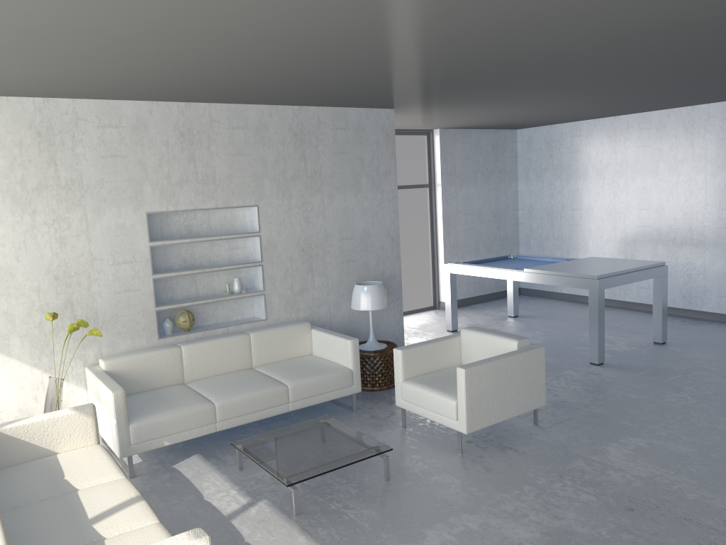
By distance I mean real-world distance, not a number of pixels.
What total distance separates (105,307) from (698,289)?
6.50 meters

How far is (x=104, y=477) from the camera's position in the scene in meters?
3.23

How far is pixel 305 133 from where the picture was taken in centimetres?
549

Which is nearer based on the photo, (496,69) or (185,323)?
(496,69)

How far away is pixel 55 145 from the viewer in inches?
172

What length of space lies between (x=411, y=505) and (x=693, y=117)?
5992mm

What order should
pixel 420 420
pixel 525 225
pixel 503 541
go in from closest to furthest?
pixel 503 541
pixel 420 420
pixel 525 225

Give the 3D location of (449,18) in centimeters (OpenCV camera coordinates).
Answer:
(39, -113, 279)

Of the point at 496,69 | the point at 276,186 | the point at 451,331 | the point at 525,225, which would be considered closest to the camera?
the point at 496,69

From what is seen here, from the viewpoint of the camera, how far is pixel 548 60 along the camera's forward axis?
3940 millimetres

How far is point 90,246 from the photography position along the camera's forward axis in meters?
4.56

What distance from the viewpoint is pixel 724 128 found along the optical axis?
6.98 m

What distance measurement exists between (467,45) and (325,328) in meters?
3.10

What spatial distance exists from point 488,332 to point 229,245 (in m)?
2.30

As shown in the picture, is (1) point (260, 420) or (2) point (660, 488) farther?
(1) point (260, 420)

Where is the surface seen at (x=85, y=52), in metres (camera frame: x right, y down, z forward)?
(-1.36, -1.07, 3.08)

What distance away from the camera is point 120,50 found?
306cm

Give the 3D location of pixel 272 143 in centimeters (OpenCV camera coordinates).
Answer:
(-76, -109, 532)

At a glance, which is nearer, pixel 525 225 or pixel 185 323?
pixel 185 323

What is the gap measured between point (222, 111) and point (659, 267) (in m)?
4.49

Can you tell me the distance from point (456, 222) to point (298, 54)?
225 inches

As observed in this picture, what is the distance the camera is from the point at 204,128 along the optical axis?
4973mm

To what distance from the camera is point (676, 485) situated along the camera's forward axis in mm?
3591
